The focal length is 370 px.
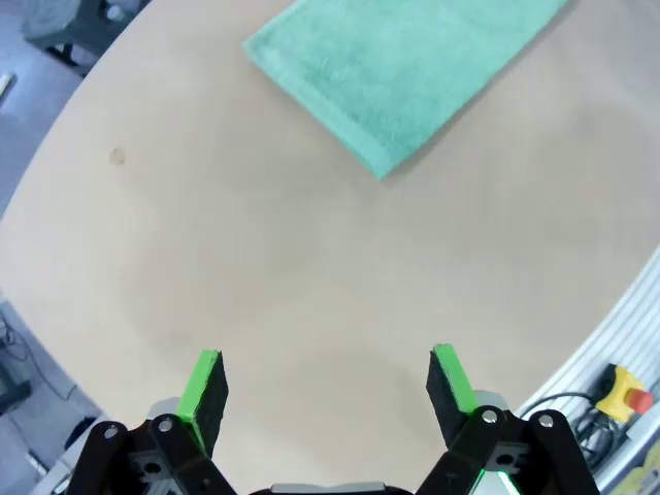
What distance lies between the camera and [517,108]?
0.31 m

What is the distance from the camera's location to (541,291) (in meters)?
0.34

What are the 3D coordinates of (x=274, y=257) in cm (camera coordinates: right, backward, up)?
(-4.9, -33.6, -0.3)

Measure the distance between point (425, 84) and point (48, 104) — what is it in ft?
5.03

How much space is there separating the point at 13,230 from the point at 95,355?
0.18 m

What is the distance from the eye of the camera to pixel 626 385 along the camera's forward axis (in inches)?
17.32

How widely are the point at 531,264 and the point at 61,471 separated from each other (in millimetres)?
1486

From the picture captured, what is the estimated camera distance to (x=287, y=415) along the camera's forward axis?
362 mm

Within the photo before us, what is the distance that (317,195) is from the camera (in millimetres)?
326

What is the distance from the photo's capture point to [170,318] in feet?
1.14

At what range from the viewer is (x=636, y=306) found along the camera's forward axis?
0.48m

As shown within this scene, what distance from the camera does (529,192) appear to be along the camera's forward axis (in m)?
0.32

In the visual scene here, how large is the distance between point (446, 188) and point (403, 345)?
153 millimetres

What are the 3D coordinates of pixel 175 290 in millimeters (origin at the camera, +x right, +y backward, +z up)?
(-149, -343, -35)

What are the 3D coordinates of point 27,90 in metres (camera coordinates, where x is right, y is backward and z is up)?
(-1.287, -1.107, 0.699)

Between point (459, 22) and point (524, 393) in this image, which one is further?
point (524, 393)

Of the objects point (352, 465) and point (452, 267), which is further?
point (352, 465)

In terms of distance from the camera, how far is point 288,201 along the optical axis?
32.7 centimetres

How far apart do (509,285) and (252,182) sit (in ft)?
0.86

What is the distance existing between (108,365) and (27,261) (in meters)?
0.16
